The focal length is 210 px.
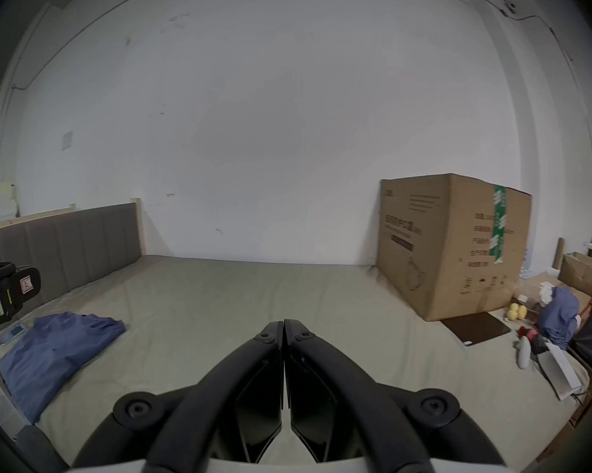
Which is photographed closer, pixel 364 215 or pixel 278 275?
pixel 278 275

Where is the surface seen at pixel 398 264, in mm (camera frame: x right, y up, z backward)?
(470, -131, -884)

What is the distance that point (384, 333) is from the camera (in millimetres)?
561

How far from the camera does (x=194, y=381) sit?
1.162 feet

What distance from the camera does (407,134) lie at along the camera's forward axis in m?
1.029

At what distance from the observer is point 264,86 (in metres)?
0.981

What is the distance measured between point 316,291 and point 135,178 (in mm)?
1327

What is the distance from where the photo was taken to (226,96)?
0.991 metres

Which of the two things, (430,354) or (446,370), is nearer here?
(446,370)

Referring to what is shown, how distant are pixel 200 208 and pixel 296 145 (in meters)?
0.663

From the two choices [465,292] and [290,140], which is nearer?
[465,292]

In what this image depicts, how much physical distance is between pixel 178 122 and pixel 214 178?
0.455 m

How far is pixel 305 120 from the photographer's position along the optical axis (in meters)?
1.029

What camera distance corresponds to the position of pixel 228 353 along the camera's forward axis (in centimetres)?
46.3

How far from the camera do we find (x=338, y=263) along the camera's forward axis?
119.9 cm

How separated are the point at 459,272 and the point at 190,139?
1.450 m

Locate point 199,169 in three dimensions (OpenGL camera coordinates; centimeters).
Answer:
(-56.0, 39.1, -108.7)

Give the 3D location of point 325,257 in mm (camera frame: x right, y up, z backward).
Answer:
(171, -124, -1192)

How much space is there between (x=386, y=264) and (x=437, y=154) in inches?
30.56

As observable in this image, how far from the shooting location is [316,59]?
93.8 centimetres

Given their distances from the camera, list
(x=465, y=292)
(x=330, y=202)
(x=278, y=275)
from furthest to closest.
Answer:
(x=330, y=202), (x=278, y=275), (x=465, y=292)

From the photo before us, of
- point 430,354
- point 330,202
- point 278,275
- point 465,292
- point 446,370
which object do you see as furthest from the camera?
point 330,202

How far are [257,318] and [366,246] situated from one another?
2.599 ft
